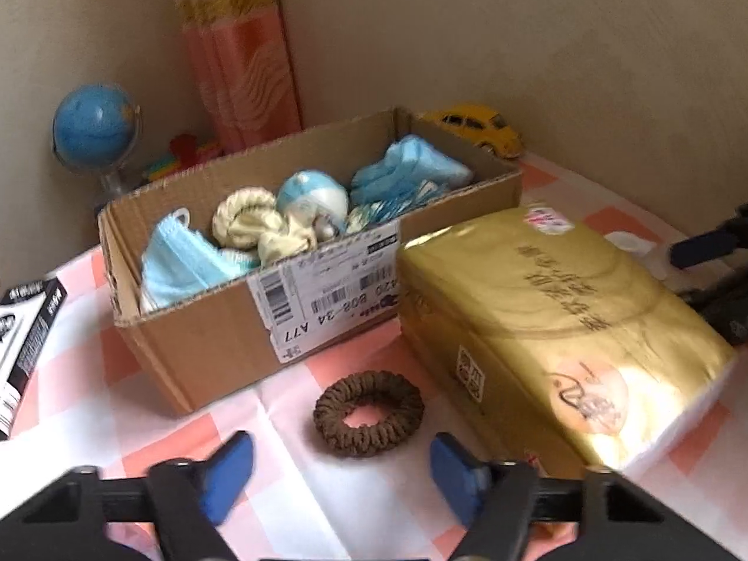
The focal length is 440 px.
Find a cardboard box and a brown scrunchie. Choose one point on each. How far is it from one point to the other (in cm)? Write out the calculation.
Cardboard box: at (202, 348), depth ≈ 18.9 cm
Brown scrunchie: at (363, 388), depth ≈ 20.2 cm
Gap in the image plane ≈ 7.4 cm
Depth gap = 20.2 - 18.9 = 1.3 cm
Total distance = √(gap in the image plane² + depth gap²) = √(7.4² + 1.3²) = 7.5 cm
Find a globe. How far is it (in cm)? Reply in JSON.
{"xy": [98, 119], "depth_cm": 74.1}
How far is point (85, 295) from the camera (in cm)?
31.1
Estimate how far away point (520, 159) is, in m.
0.374
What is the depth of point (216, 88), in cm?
70.6
